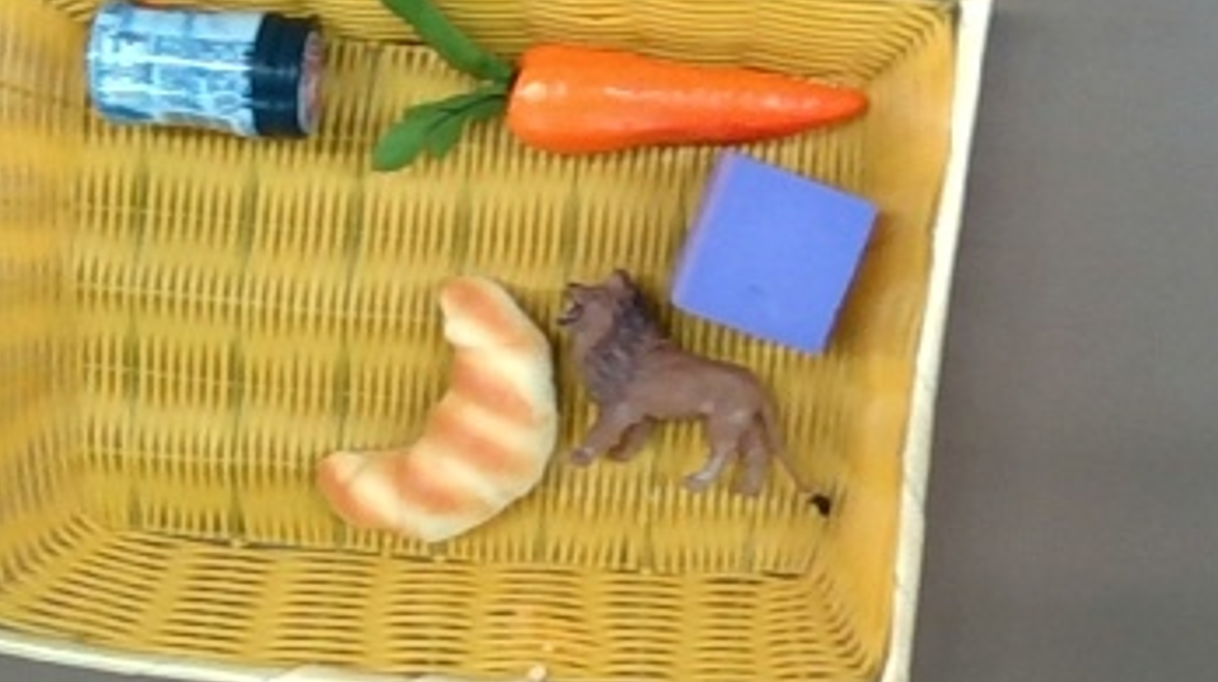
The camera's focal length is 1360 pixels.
A grasp on the purple block located at 775,246 requires a jaw opening of about 63 mm.
The camera is separated from the yellow basket located at 176,316 by 570 mm.
The distance from the purple block located at 775,246 to the yellow basket located at 176,316 is 257 mm.
From where the picture was taken, the carrot located at 579,99 is about 528 mm away.
